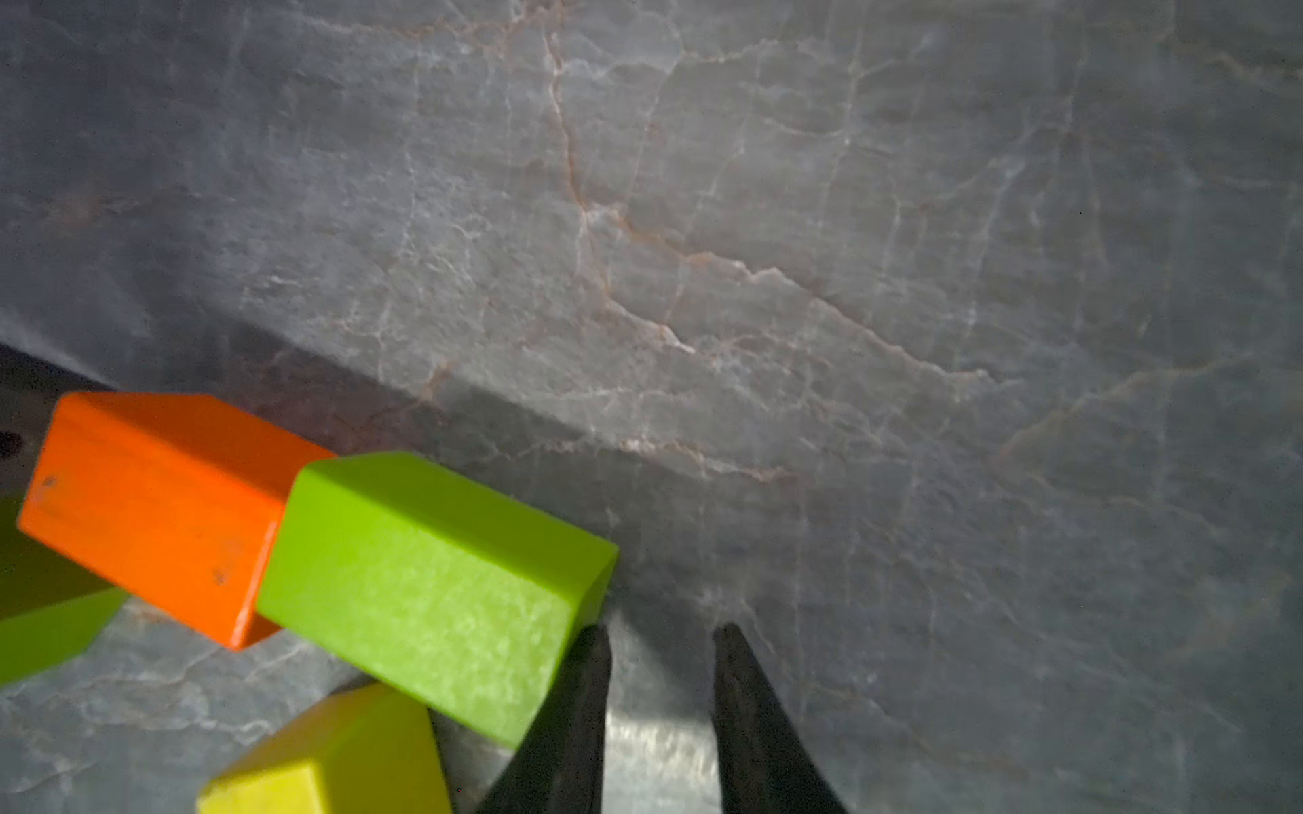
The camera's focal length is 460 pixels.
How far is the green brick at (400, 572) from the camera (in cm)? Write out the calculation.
Real span ≈ 5.6 cm
Endpoints: (282, 519), (568, 648)
Span in pixels = √((568 − 282)² + (648 − 519)²) = 314 px
Depth = focal length × real span ÷ span in pixels = 460 × 5.6 ÷ 314 = 8.2 cm
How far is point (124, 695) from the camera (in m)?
0.126
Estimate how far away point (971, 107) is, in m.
0.103
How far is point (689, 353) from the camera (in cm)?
10.9
